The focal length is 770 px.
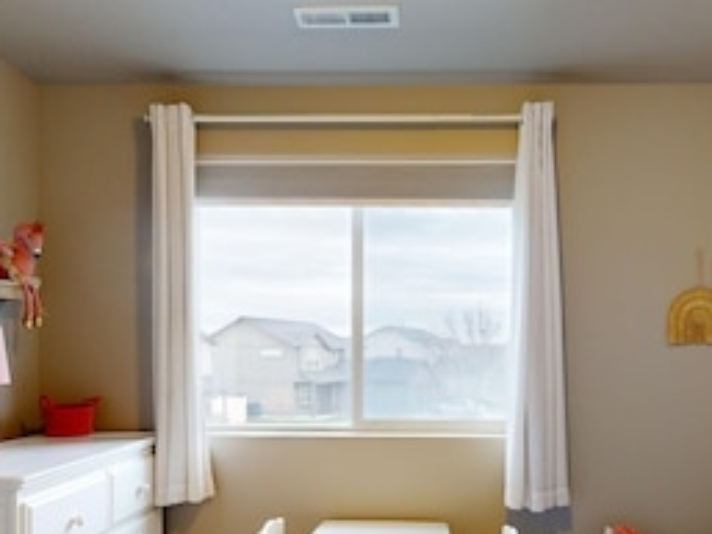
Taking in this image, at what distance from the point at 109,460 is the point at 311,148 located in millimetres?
1533

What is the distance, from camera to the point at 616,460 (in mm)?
3213

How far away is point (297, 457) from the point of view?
10.9ft

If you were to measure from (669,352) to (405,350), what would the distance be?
1156 mm

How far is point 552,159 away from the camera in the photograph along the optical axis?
3276 mm

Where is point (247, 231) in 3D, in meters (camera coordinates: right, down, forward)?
(-0.47, -0.14, 3.53)

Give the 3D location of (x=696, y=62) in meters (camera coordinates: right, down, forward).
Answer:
(1.38, -0.81, 3.13)

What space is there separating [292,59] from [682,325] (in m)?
1.98

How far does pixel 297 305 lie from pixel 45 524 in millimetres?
1475

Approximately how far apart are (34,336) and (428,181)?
6.12 feet

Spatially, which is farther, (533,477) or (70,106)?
(70,106)

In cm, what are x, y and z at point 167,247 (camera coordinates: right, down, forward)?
(-78, -6, 330)

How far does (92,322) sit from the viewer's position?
351 centimetres

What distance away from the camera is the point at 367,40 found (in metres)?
2.98

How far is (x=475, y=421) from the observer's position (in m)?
3.32

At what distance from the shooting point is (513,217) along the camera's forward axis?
10.7 ft

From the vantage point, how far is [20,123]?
3455 millimetres

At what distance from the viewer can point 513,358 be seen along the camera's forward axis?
10.4 ft

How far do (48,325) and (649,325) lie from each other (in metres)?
2.67
